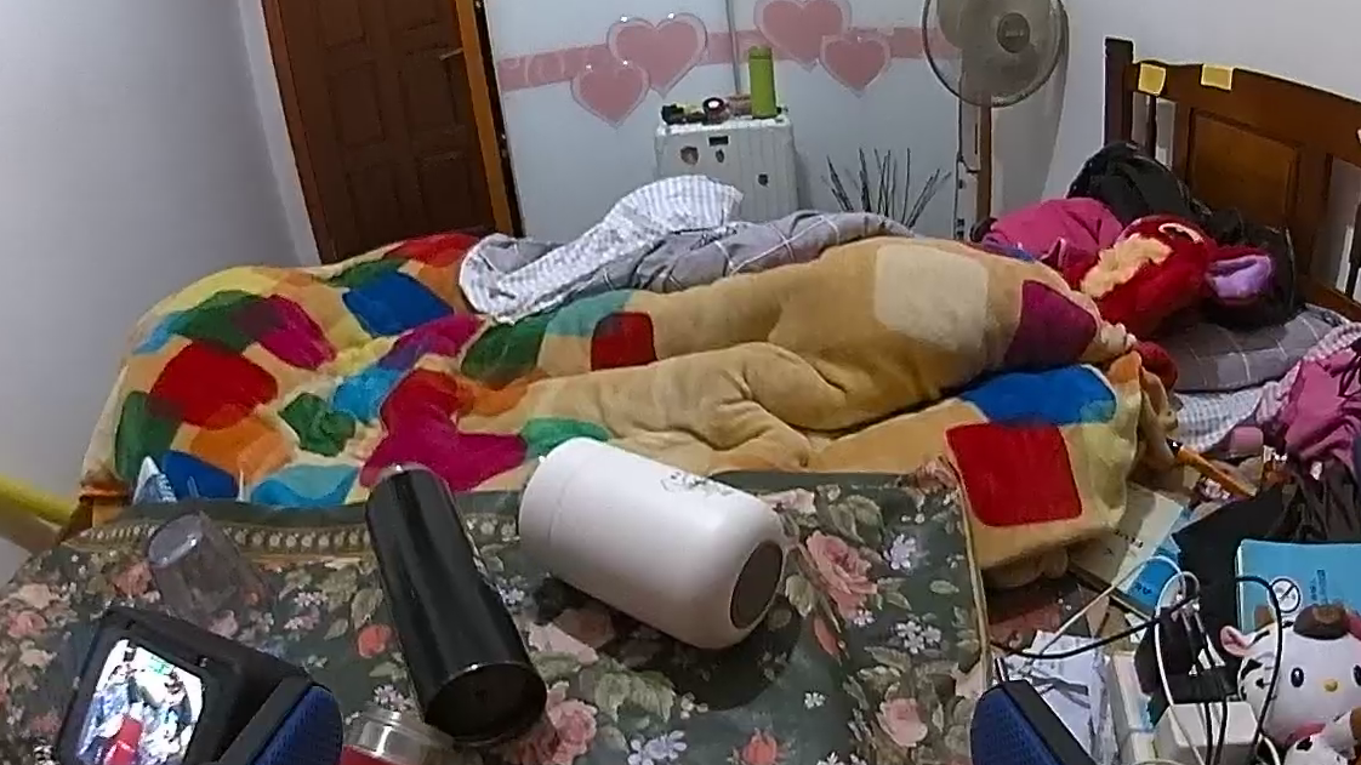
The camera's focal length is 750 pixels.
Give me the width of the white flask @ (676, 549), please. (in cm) 7.8 centimeters, roughly.
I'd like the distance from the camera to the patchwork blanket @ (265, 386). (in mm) The patchwork blanket @ (265, 386) sits about 845 millimeters away.
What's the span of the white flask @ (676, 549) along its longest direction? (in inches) Roughly 5.6 inches.
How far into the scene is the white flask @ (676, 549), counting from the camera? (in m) 0.352 meters or so.
